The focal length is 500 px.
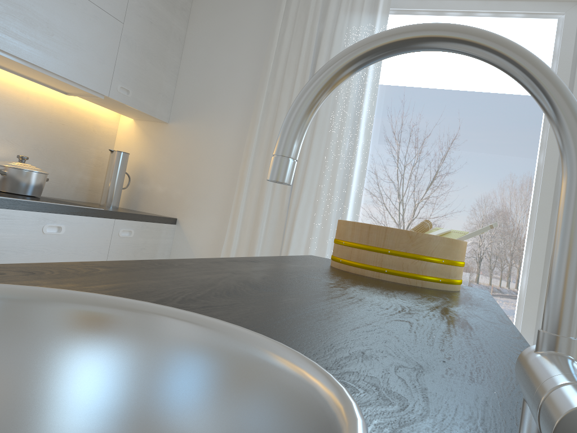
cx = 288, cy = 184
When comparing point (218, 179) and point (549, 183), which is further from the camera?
point (218, 179)

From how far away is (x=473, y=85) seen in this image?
2.78 meters

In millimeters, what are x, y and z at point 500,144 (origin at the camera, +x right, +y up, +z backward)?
(1148, 218, -2699)

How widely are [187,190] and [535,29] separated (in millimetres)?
2222

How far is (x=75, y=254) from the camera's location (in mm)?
2376

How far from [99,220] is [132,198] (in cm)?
82

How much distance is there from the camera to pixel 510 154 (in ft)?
8.79

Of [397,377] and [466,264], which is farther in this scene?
[466,264]

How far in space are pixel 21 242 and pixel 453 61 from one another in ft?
7.80

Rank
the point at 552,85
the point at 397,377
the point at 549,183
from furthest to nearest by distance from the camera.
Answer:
the point at 549,183, the point at 397,377, the point at 552,85

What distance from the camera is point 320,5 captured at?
2.97 metres

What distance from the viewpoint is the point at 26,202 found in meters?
2.07

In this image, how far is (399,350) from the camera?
0.50m

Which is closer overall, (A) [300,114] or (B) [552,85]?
(B) [552,85]

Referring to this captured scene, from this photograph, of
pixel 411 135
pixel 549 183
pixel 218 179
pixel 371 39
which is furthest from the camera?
pixel 218 179

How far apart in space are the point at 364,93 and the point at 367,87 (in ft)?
0.13

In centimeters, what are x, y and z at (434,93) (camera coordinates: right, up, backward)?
(83, 52, -285)

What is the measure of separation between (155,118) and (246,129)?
593mm

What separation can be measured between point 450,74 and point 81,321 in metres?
2.72

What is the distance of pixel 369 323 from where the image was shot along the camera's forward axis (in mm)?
614

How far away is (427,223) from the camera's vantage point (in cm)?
163

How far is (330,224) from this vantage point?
2740mm

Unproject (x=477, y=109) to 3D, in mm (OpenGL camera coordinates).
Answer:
(1046, 420, -2761)
